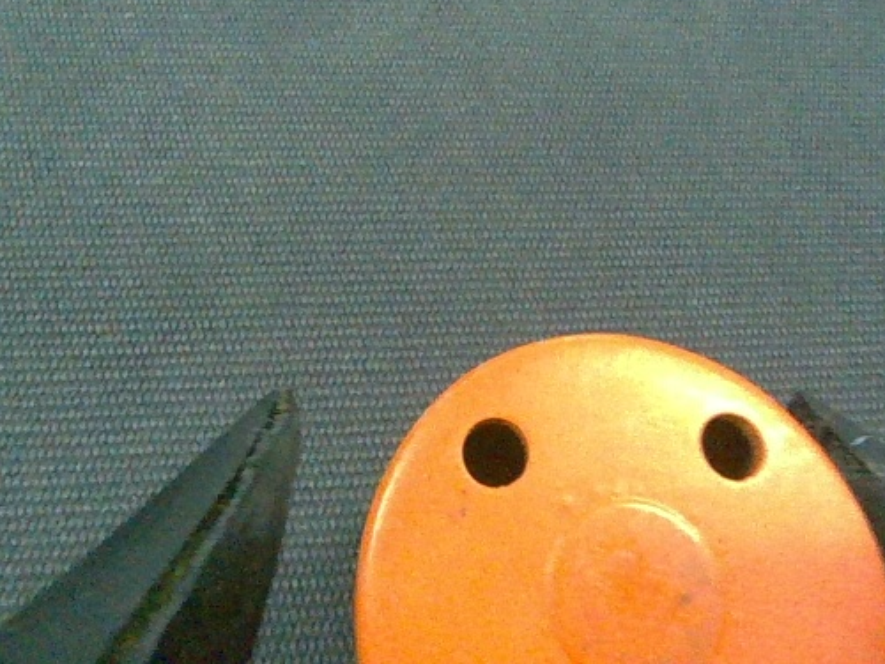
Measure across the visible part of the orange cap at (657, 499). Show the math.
True size ≈ 4.9 cm
Edge pixels: (376, 499), (854, 499)
Size in the image = 854 - 376 = 478 px
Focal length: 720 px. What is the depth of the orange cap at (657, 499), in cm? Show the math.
Depth = focal length * true size / size in the image = 720 * 4.9 / 478 = 7.4 cm
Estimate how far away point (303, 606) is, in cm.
11.7
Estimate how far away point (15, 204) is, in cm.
15.3
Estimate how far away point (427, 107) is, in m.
0.17
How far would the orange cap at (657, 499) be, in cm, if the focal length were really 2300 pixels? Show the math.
Depth = focal length * true size / size in the image = 2300 * 4.9 / 478 = 23.6 cm
